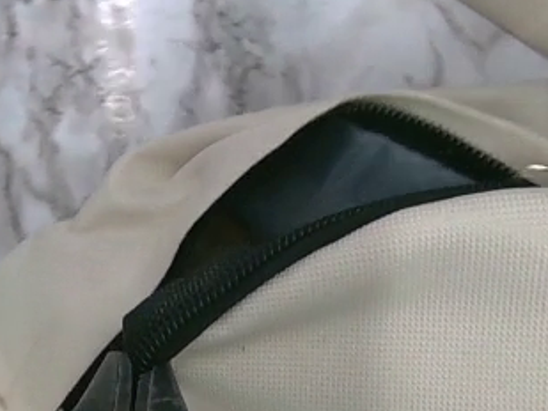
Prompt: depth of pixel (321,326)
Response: 136 millimetres.

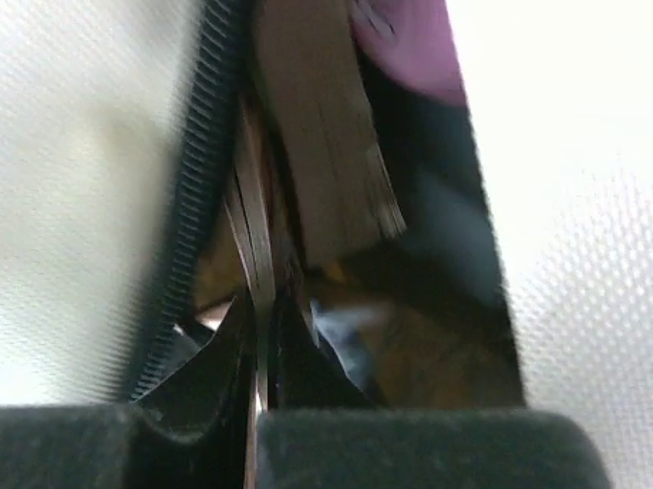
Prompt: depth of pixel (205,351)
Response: 100 millimetres.

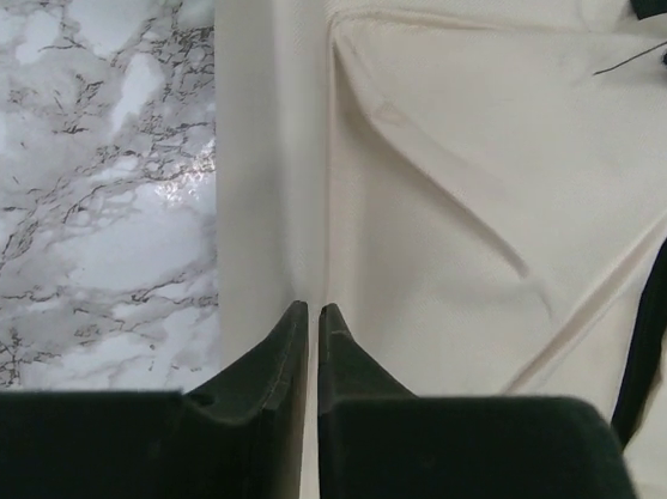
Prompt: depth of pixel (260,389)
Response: 79 millimetres.

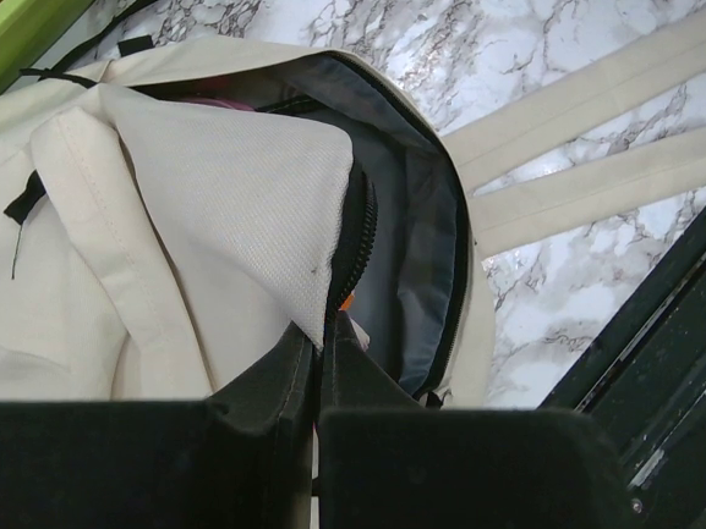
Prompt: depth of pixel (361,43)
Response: 369 millimetres.

